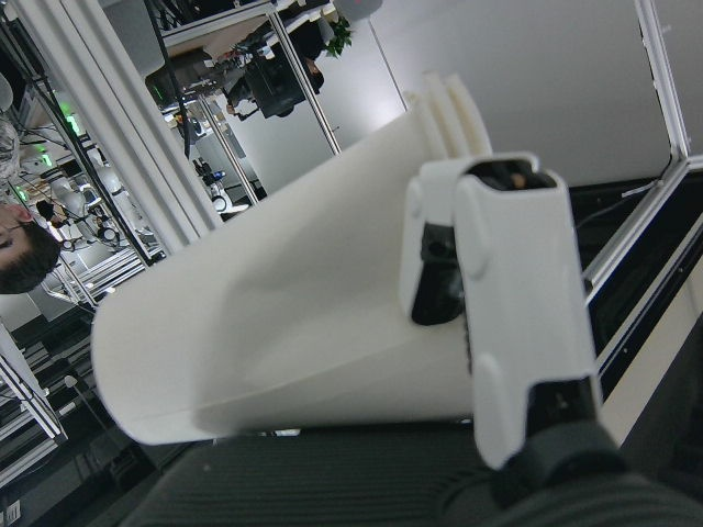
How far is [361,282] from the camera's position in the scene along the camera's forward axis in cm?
17.6

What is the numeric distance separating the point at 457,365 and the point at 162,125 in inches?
16.90

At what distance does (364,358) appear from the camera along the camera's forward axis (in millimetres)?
173

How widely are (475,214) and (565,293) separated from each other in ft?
0.095

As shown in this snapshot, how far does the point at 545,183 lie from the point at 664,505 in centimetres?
7.9

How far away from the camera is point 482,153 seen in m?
0.161

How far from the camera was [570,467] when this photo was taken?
11.8cm

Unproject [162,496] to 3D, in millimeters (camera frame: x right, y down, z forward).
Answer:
(-65, 78, 174)

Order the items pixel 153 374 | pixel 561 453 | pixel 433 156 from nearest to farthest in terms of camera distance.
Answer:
1. pixel 561 453
2. pixel 433 156
3. pixel 153 374

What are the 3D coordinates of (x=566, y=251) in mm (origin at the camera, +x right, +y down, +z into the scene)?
(53, -4, 126)

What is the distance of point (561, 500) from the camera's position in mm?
110

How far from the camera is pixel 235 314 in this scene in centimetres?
18.3

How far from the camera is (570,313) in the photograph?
124 mm

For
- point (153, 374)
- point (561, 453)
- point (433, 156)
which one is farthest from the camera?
point (153, 374)

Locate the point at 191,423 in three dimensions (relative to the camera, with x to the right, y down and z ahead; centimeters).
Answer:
(-6.3, 6.1, 19.9)

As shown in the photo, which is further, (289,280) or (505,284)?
(289,280)

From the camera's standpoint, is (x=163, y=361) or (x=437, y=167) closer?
(x=437, y=167)

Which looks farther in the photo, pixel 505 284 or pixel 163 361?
pixel 163 361

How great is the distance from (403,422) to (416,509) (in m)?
0.033

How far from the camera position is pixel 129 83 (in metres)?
0.480

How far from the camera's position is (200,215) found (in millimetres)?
505

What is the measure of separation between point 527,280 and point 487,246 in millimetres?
13
